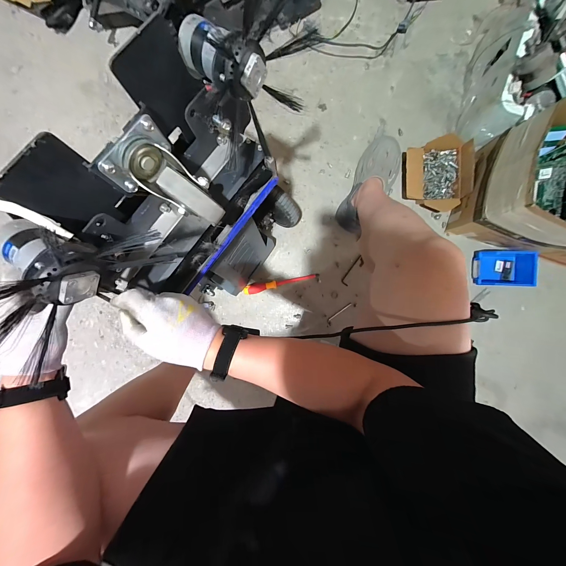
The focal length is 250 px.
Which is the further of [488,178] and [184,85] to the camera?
[488,178]

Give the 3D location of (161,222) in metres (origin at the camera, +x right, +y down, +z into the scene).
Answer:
(-0.211, -0.105, 0.435)

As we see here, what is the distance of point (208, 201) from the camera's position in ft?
1.111

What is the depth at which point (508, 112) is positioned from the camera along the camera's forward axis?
598 millimetres

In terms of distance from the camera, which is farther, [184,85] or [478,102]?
[478,102]

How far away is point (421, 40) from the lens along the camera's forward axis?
77.1 centimetres

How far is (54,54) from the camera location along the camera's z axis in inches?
35.48

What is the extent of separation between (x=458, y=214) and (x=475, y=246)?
0.127m

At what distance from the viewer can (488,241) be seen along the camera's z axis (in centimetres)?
73.8

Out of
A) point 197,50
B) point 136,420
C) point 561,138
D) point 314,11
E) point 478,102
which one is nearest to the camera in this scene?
point 197,50

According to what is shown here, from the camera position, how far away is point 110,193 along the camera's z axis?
359 millimetres

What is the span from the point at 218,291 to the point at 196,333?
55.3 centimetres

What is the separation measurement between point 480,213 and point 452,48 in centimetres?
55.3

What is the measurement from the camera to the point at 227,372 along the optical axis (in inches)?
13.16

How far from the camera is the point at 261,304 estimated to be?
85.6 centimetres

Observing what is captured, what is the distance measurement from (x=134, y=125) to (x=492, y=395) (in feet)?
4.009

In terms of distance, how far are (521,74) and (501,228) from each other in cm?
34.0

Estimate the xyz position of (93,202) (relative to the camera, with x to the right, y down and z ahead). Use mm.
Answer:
(-265, -113, 347)

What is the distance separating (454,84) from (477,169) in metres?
0.323

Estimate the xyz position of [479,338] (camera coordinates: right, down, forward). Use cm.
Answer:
(68.5, 19.3, 87.0)

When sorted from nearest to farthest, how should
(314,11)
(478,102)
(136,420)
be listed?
(136,420) → (478,102) → (314,11)

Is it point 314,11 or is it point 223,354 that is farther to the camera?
point 314,11

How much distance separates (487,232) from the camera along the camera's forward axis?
0.689 meters
